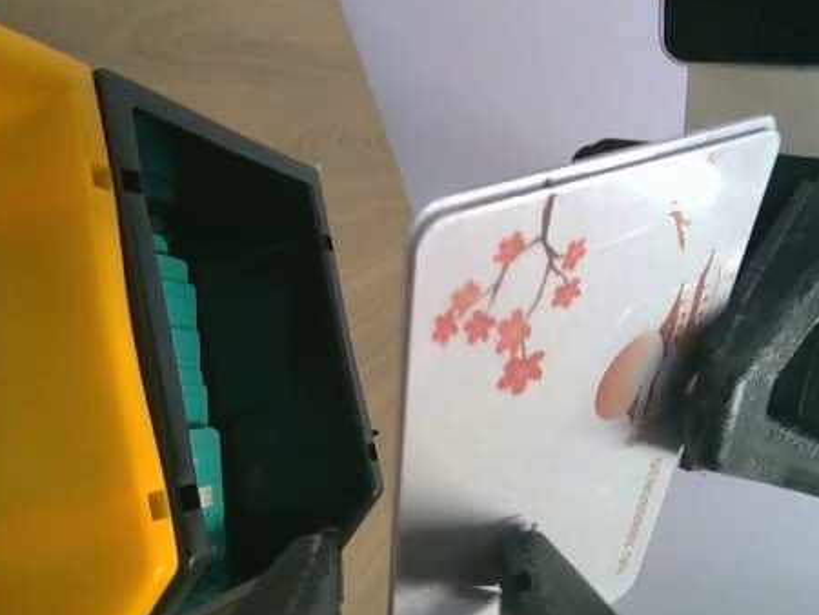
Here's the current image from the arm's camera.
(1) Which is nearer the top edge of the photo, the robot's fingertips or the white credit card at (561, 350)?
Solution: The white credit card at (561, 350)
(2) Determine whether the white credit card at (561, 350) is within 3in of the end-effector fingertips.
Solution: Yes
